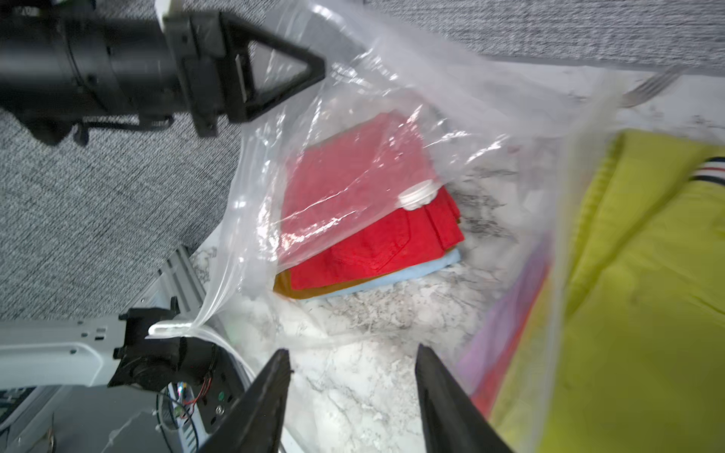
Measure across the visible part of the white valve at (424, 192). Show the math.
Actual span ≈ 4.4 cm
Opposite edges: (398, 204), (441, 185)
Span in the image = √((441 - 398)² + (204 - 185)²) = 47 px
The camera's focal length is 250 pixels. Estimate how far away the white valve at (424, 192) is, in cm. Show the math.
Depth = focal length · actual span / span in the image = 250 · 4.4 / 47 = 23.4 cm
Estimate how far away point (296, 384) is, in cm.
36.3
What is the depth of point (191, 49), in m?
0.153
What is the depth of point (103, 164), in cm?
49.4
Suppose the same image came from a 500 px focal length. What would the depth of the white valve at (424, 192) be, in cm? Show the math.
Depth = focal length · actual span / span in the image = 500 · 4.4 / 47 = 46.8 cm
